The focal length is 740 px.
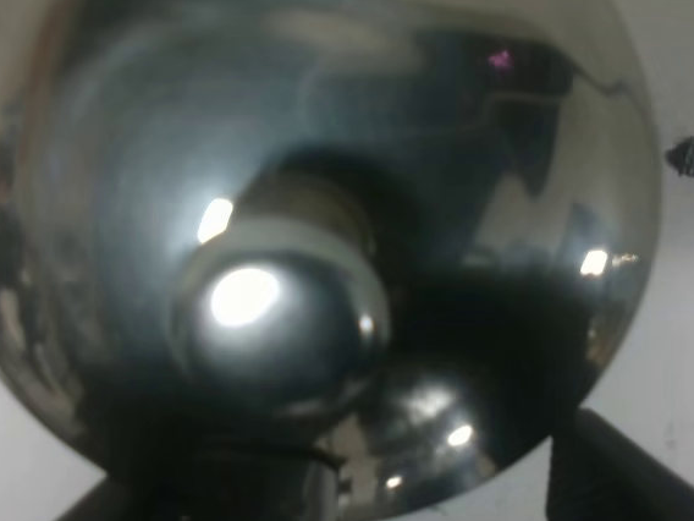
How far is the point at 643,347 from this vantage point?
0.180 m

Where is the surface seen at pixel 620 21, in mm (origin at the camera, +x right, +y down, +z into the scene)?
(57, -50, 158)

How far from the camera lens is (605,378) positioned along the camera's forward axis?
182 millimetres

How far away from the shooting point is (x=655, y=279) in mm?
175

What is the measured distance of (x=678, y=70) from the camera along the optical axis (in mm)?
162

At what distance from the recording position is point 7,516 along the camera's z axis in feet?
0.612

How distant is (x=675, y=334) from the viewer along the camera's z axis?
0.590 feet

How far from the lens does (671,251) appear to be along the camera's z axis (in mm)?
173

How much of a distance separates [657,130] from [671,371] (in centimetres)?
5.9

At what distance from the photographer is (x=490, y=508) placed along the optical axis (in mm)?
191

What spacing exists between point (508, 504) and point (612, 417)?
0.112 ft

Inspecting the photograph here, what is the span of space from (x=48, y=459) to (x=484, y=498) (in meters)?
0.108

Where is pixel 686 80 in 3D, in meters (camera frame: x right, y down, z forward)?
(0.073, -0.039, 0.163)

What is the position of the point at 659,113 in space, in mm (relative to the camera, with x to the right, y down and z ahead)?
(68, -32, 164)

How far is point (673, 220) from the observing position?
171mm

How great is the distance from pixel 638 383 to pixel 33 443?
147 millimetres
